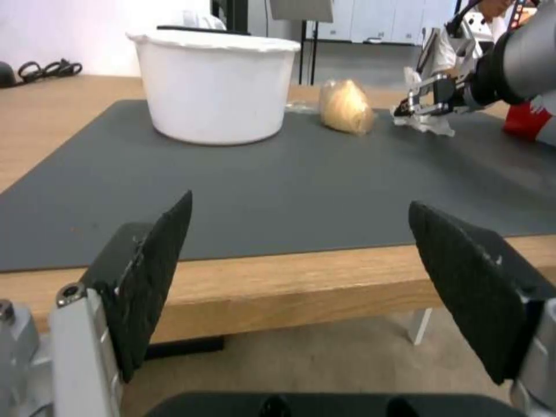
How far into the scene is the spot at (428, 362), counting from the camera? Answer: 1.1 meters
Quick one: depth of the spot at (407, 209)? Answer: 0.3 meters
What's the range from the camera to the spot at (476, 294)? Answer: 0.1 meters
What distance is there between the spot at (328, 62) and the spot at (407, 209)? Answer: 2.9 meters
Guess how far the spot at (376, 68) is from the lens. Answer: 3.0 meters
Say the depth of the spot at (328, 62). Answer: 2.9 meters
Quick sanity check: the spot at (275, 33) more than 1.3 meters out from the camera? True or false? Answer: true
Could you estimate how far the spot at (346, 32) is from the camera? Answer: 2.7 meters
